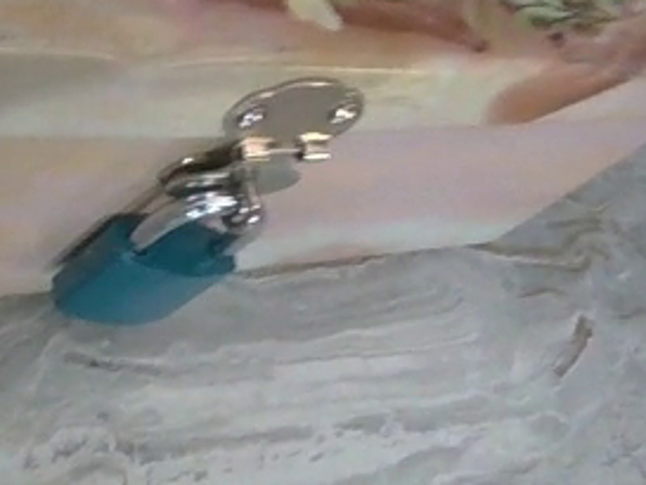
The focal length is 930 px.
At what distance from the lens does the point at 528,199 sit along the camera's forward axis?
0.223 metres

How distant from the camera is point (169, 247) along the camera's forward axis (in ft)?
0.512

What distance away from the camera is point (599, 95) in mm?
170

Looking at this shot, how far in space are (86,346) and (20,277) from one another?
0.021 meters

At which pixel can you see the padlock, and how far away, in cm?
[152,263], 15.6 cm

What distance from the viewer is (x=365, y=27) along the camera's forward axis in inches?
5.32

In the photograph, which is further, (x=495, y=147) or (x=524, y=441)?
(x=524, y=441)

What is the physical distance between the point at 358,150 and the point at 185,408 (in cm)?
6.6

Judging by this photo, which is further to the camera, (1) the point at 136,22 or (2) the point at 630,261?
(2) the point at 630,261

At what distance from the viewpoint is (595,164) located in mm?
211

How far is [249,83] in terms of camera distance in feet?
0.410

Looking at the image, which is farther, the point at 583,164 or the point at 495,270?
the point at 495,270

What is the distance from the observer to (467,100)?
0.153 meters

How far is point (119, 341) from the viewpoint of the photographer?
187 mm

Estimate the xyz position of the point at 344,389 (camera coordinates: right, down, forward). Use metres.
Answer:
(0.004, 0.033, 0.211)

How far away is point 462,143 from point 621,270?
125mm

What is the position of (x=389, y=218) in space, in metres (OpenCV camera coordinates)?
(0.014, -0.005, 0.205)

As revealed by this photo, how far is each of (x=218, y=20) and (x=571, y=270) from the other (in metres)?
0.173
